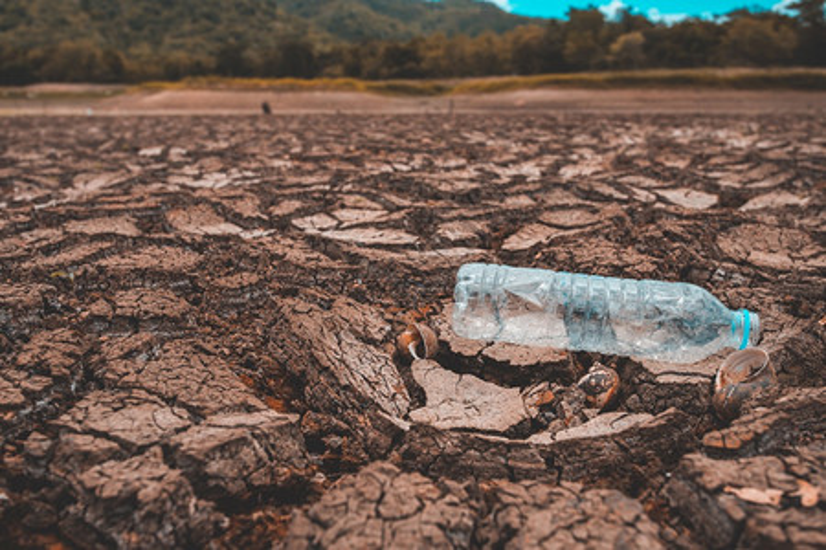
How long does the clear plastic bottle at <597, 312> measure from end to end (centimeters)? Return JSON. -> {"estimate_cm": 21.5}
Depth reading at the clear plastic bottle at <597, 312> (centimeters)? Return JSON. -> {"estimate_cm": 41.4}
